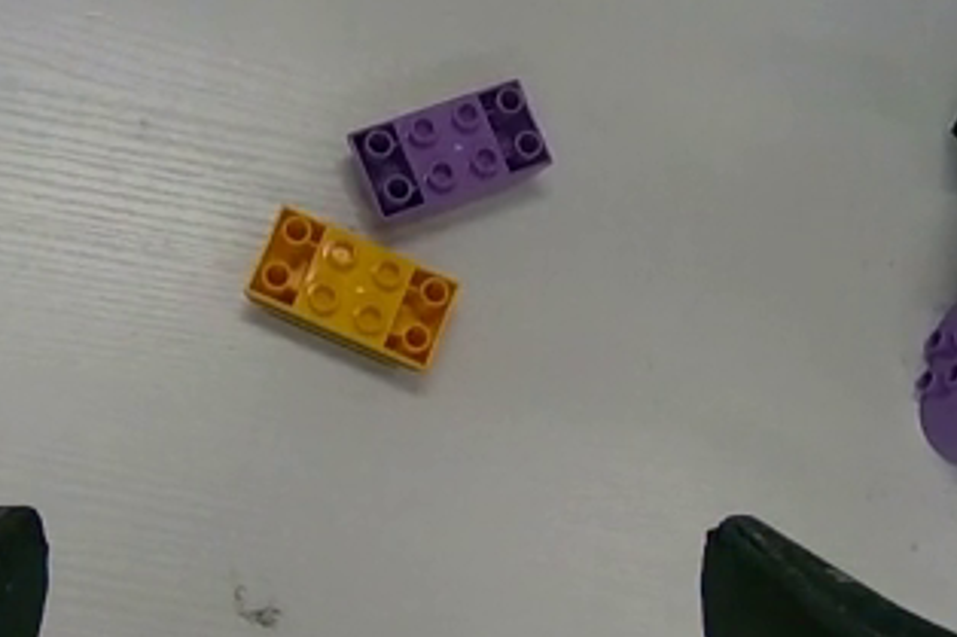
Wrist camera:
how wide the purple brick at x=452, y=153 is in cm? Leave out the unit.
3.2
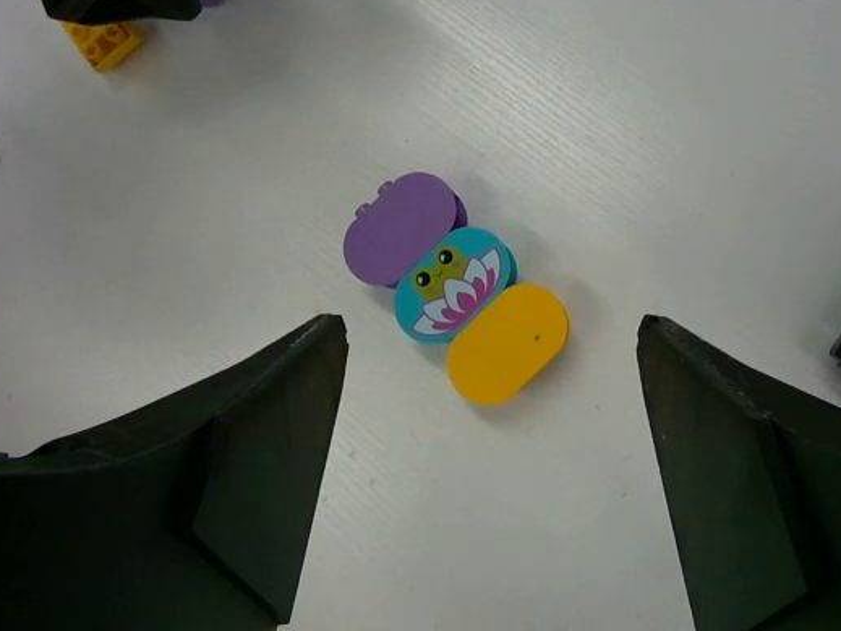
how wide the purple oval plastic brick at x=417, y=210 is in cm? Leave out the unit.
3.6
